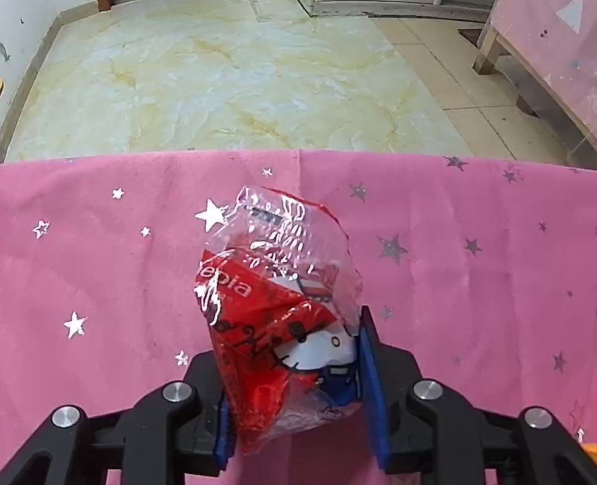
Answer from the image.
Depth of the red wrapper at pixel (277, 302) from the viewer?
8.9 centimetres.

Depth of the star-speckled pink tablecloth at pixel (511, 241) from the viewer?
15.6 centimetres.

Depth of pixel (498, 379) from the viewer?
12.5 centimetres.

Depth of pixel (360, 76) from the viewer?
140.0 centimetres.

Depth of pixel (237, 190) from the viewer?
16.0 centimetres.

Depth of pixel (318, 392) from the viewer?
9.2 centimetres.

